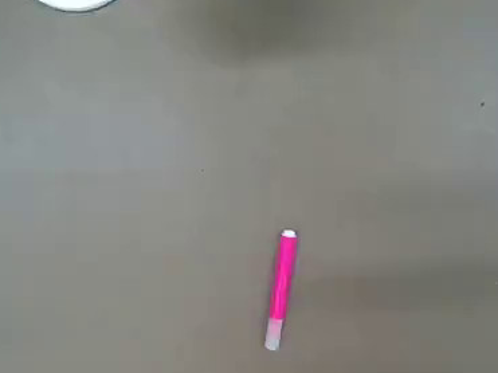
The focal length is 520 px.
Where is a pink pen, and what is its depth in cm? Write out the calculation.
Location: (281, 287)
Edges: (273, 351), (289, 229)
Apparent size = sqrt((289 - 273)**2 + (351 - 229)**2) = 123 px
Physical size ~ 13.5 cm
Distance = focal length * physical size / apparent size = 520 * 13.5 / 123 = 57.1 cm
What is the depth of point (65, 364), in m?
0.582
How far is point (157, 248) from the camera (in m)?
0.561
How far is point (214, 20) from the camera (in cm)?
52.1
